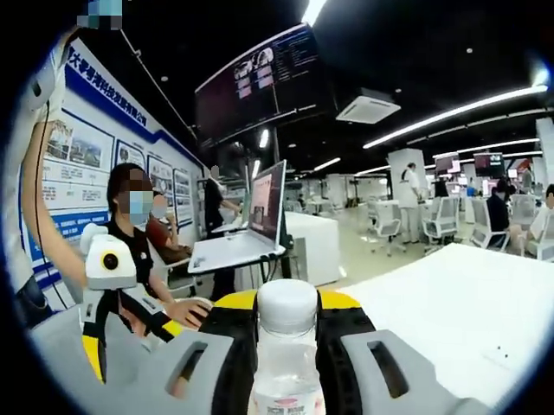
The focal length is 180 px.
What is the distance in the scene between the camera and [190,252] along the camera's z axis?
147.3 centimetres

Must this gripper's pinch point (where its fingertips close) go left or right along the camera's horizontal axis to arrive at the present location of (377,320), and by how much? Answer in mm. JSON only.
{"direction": "right", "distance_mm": 199}

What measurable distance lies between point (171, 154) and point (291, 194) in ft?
10.570

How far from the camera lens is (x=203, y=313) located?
0.366 m

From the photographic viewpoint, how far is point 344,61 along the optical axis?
1.699 meters

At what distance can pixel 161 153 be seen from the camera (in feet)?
8.280

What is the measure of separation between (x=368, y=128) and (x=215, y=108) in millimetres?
4373

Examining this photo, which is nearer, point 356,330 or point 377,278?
point 356,330

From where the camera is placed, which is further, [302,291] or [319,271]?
[319,271]

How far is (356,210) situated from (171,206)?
173.15 inches

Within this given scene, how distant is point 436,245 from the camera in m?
2.375

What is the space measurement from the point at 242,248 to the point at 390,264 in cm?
255.2

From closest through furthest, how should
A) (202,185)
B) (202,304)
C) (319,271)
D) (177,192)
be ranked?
(202,304) < (319,271) < (177,192) < (202,185)

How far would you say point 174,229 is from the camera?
4.972 feet

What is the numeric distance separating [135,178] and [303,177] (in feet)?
15.348

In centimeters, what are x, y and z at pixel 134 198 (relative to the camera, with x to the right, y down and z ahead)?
(-57.6, -4.8, 52.2)

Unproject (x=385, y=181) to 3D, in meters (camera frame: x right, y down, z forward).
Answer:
(2.908, -0.862, 4.673)

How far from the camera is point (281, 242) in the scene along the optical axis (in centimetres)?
58.1

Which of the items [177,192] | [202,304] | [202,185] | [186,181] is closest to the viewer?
[202,304]

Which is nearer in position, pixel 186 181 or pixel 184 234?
pixel 184 234

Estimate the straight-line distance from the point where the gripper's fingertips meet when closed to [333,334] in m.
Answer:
0.069

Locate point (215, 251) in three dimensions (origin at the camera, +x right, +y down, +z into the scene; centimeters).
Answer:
(-22.5, 13.0, 54.8)

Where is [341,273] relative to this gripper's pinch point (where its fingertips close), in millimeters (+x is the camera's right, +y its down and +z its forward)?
(759, 803, 2183)

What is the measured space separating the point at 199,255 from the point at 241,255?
149 millimetres

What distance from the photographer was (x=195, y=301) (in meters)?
0.394

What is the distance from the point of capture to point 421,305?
313 millimetres

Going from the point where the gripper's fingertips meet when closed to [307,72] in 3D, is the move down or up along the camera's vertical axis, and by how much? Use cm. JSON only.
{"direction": "up", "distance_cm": 44.7}
